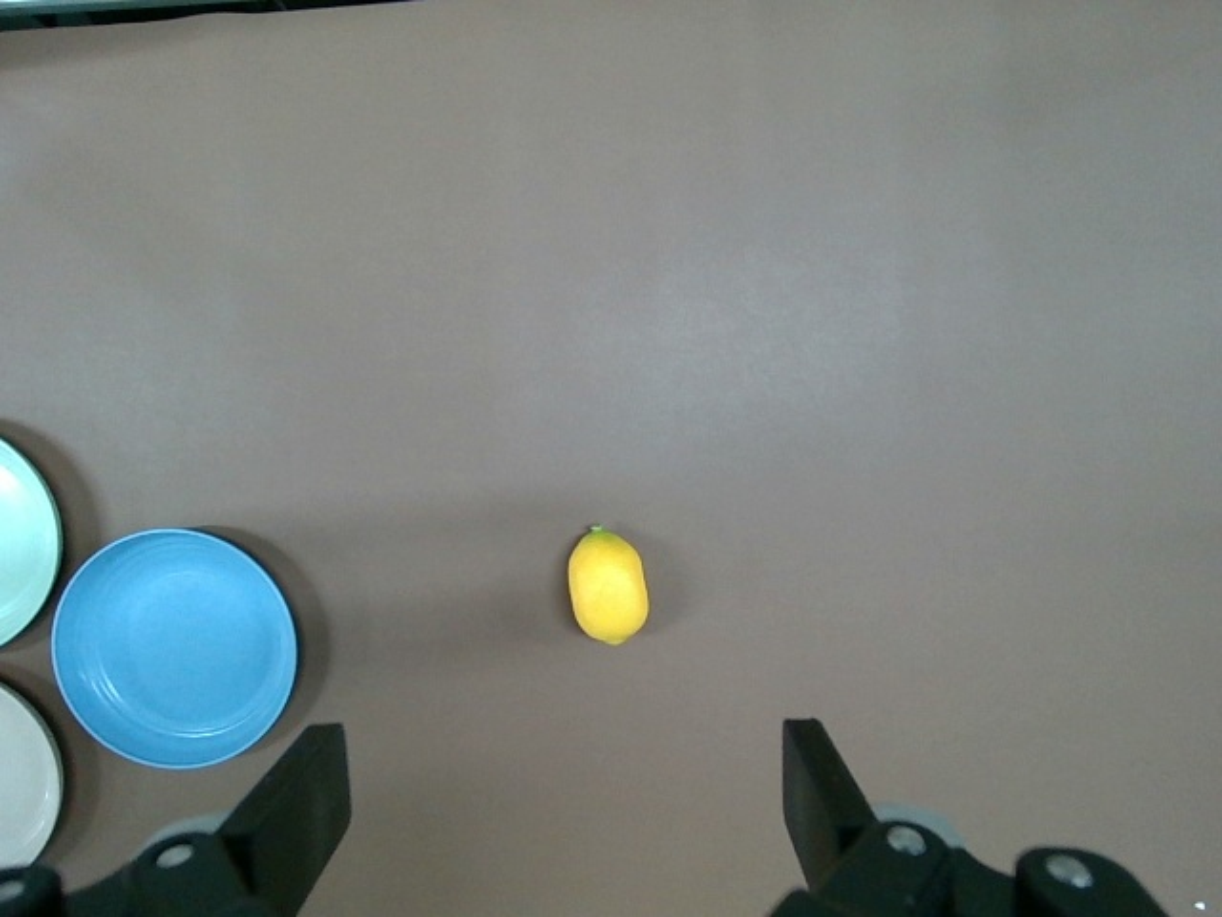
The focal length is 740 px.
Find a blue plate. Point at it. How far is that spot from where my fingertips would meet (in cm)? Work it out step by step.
Where the fingertips would meet: at (566, 730), depth ≈ 16.4 cm
Blue plate: at (172, 635), depth ≈ 62.0 cm
Ahead = object depth - fingertip depth = 62.0 - 16.4 = 45.6 cm
Right of the fingertips ≈ -36.4 cm
Down from the fingertips ≈ 8.7 cm
Total distance = √(ahead² + right² + down²) = √(45.6² + (-36.4)² + 8.7²) = 59.0 cm
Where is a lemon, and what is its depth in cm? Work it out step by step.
Position in the image: (608, 593)
Edge pixels: (596, 525), (618, 644)
Apparent size = √((618 - 596)² + (644 - 525)²) = 121 px
True size ≈ 9.3 cm
Depth = focal length × true size / apparent size = 740 × 9.3 / 121 = 56.9 cm
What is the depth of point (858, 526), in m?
0.609
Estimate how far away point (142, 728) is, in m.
0.621
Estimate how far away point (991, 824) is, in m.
0.624
